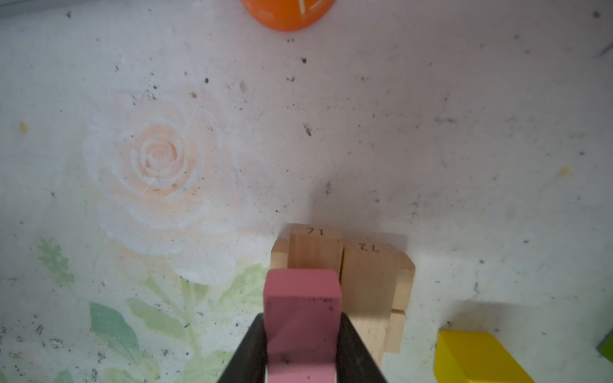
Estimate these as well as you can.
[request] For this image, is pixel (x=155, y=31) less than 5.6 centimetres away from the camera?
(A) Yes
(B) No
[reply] (B)
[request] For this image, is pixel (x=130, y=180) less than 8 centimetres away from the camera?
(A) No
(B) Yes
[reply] (A)
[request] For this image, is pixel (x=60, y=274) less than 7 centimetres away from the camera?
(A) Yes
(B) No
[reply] (B)
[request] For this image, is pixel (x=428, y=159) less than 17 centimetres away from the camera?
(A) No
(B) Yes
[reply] (B)
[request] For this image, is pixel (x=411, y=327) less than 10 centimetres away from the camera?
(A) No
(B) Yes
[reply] (A)
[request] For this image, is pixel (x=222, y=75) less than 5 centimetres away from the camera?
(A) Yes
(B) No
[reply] (B)
